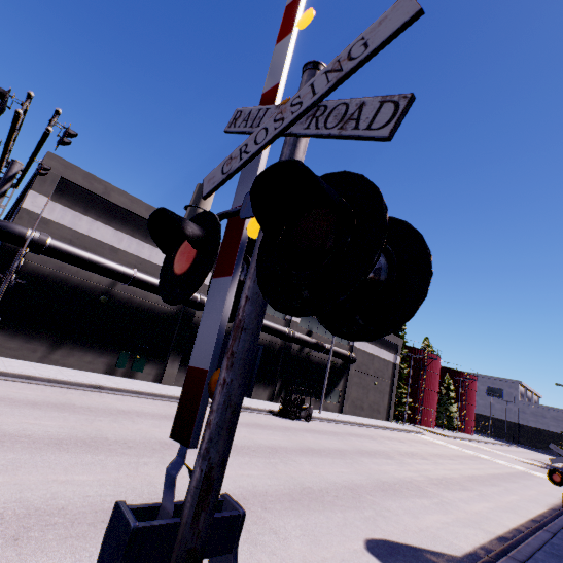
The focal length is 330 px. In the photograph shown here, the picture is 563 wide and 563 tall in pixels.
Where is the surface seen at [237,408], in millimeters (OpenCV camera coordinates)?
(-258, 720, 1922)

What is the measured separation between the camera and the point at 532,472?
1256 inches

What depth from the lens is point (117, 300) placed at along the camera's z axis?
66.3 feet

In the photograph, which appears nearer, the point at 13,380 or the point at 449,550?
the point at 449,550

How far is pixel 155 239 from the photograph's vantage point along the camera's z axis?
2.50m

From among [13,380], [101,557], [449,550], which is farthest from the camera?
[13,380]

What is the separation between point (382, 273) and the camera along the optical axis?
1.81 meters

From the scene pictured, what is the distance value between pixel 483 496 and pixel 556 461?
744 centimetres

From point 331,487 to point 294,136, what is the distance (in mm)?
11690

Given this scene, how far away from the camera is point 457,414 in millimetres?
71819

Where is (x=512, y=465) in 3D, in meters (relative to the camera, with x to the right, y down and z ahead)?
(21.84, 17.40, 33.42)

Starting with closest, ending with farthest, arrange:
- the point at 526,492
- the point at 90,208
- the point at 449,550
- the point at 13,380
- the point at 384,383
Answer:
the point at 449,550 < the point at 13,380 < the point at 90,208 < the point at 526,492 < the point at 384,383

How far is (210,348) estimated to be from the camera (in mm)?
2224

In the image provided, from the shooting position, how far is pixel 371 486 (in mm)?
12456

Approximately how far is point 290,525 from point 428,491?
9251 millimetres

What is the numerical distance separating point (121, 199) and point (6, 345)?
1004 cm

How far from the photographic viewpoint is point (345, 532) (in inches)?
313

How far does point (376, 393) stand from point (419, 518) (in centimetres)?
3363

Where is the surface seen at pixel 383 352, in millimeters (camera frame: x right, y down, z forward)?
(13116, 9067, 43974)

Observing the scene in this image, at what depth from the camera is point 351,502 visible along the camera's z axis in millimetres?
10095

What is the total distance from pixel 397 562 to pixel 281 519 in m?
2.48

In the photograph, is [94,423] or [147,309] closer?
[94,423]

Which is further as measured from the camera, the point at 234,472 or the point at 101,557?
the point at 234,472
